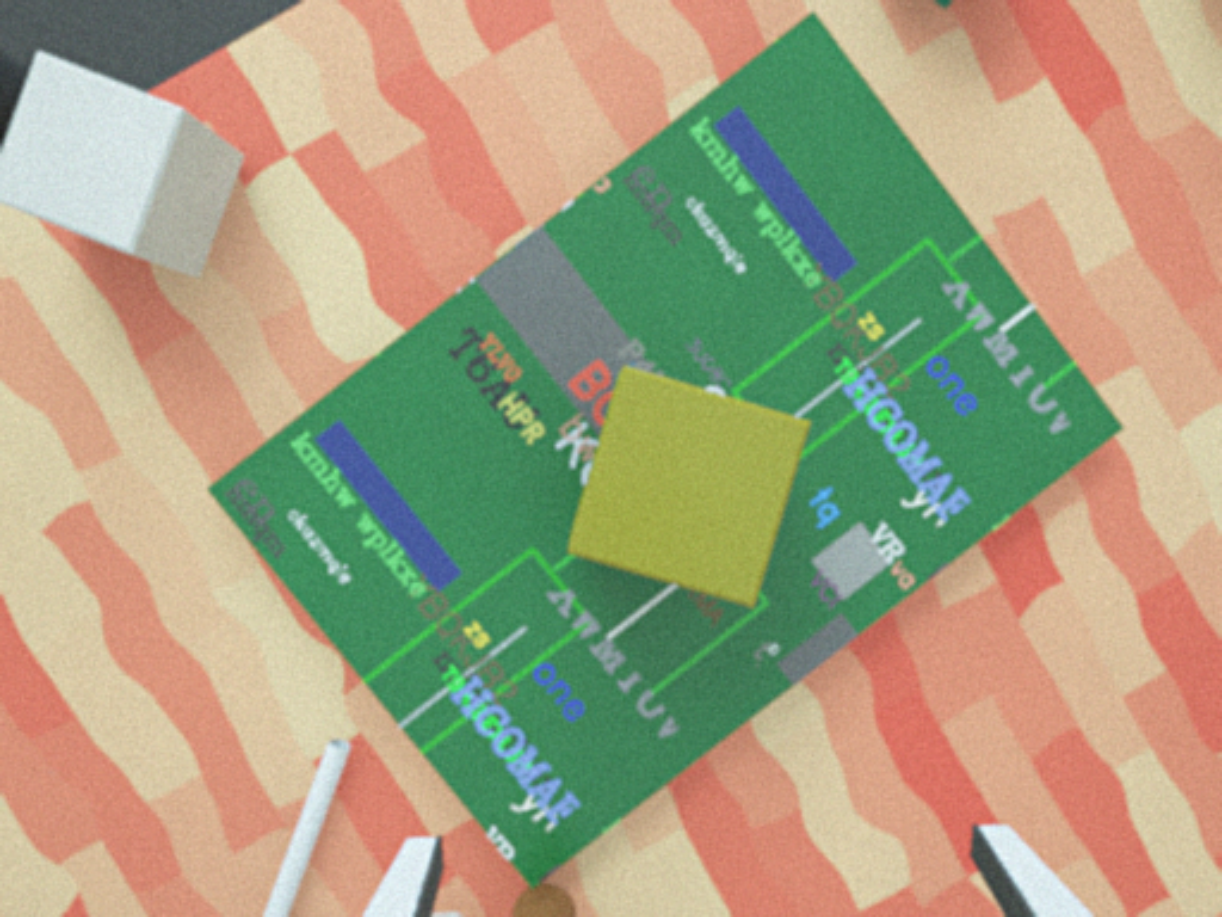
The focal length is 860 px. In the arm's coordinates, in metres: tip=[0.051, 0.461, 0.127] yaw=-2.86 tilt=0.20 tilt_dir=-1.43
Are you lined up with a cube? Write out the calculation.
Cube: at (688, 485)
Spot straight below the gripper: (636, 588)
Offset right in the picture ≈ 0.012 m
Offset up in the picture ≈ 0.036 m
Picture right, in the arm's axes = (cos(yaw), sin(yaw)) = (cos(-2.86), sin(-2.86)) = (-0.961, -0.278)
Picture up, in the arm's axes = (-sin(yaw), cos(yaw)) = (0.278, -0.961)
Move = offset right · picture right + offset up · picture up = 0.012 · (-0.961, -0.278) + 0.036 · (0.278, -0.961) = (-0.002, -0.038) m
New position = tip + move = (0.051, 0.461) + (-0.002, -0.038) = (0.049, 0.423) m
Distance to move = √((-0.002)² + (-0.038)²) = 0.038 m
Lined up (within 0.02 m)? 0.038 ≥ 0.02, so no
